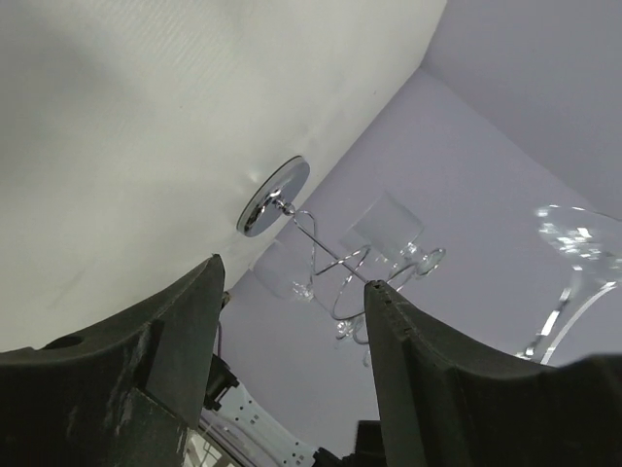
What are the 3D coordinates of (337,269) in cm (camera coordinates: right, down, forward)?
(6.1, 7.8, 96.2)

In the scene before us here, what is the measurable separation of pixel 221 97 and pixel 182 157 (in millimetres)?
52

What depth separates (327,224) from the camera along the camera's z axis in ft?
3.147

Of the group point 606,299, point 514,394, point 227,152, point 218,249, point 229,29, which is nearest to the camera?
point 514,394

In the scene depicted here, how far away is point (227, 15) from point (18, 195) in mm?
139

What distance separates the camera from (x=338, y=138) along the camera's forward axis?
723 millimetres

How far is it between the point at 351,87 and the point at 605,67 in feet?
1.217

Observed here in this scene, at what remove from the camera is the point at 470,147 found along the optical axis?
928 mm

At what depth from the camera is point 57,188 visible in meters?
0.192

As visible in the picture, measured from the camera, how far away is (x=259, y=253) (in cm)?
92.1

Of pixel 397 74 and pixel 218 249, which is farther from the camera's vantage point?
pixel 397 74

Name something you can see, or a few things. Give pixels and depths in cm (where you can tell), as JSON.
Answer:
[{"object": "rack", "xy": [321, 255], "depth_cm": 96.1}, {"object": "held glass", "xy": [582, 244]}]

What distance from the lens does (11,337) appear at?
0.843 ft

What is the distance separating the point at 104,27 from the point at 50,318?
228 millimetres

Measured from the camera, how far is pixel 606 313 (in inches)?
36.07

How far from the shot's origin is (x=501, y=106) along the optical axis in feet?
2.662

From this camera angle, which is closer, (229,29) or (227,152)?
(229,29)

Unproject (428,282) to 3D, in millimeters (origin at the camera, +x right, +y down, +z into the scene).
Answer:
(286, 111, 948)
